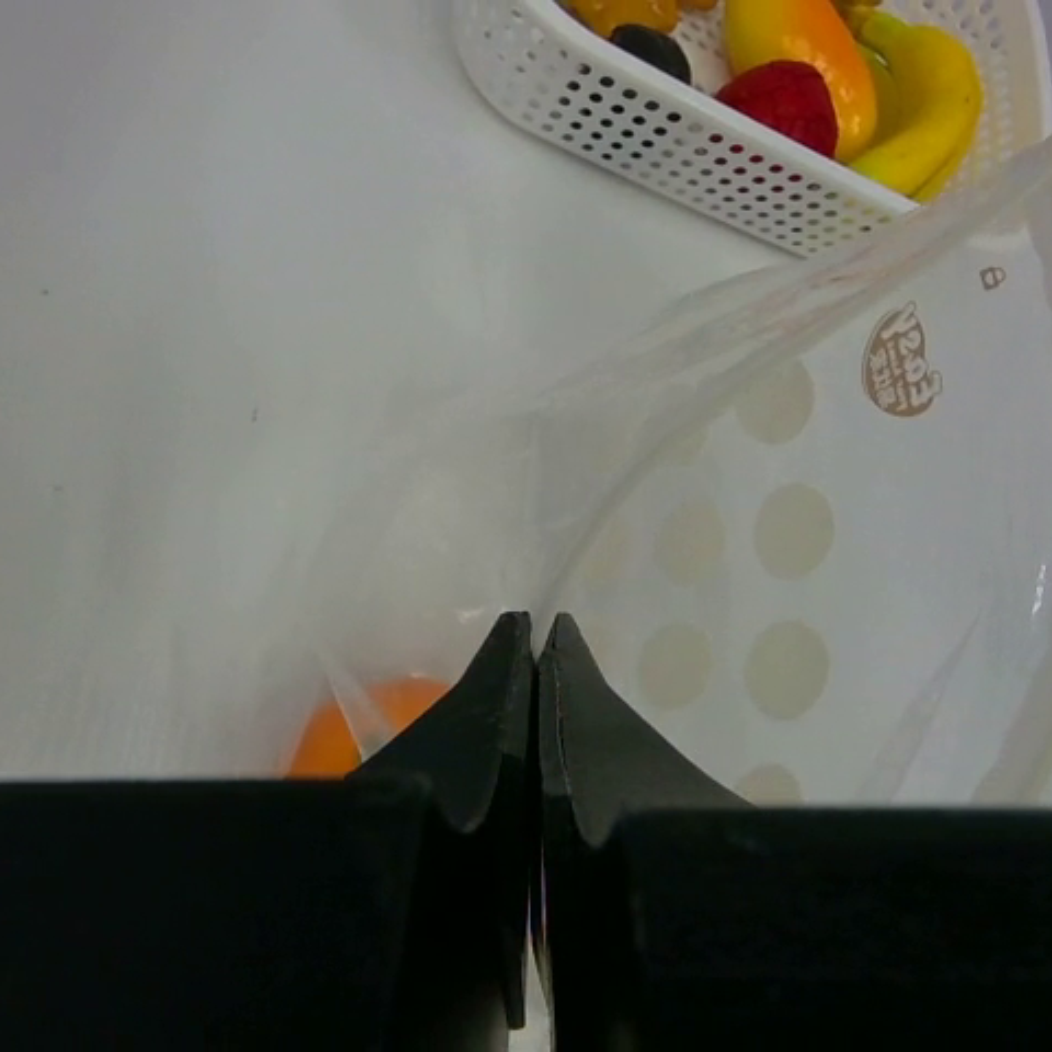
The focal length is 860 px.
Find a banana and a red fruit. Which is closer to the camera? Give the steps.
Banana: pixel (930, 64), depth ~ 48.1 cm
Red fruit: pixel (785, 97), depth ~ 42.0 cm
Depths: 42.0 < 48.1
Closer: red fruit
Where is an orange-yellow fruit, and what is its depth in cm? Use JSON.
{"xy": [327, 755], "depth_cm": 31.0}
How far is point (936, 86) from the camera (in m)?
0.473
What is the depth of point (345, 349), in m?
0.358
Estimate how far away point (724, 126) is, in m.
0.367
